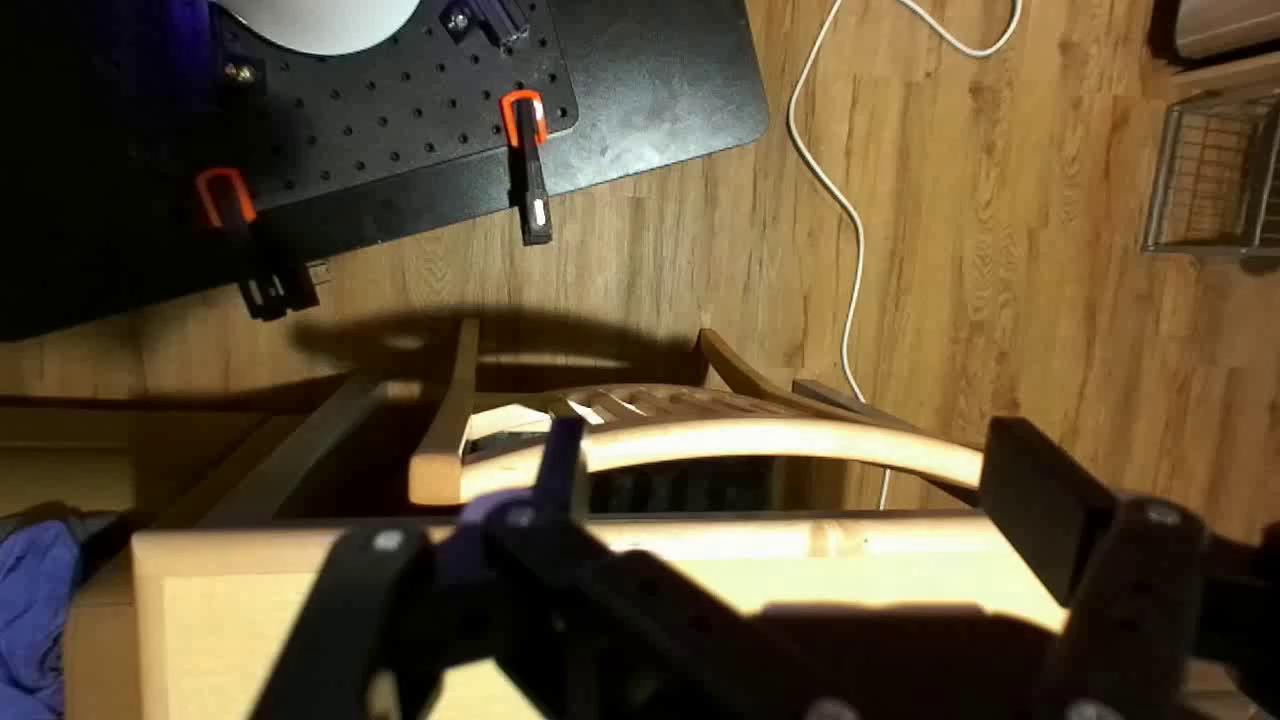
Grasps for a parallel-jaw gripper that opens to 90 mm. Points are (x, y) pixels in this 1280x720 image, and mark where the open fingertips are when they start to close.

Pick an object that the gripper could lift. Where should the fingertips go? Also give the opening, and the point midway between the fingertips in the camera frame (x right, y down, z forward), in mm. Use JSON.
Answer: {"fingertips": [[500, 169], [554, 166]], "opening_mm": 41, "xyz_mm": [-89, -146, 552]}

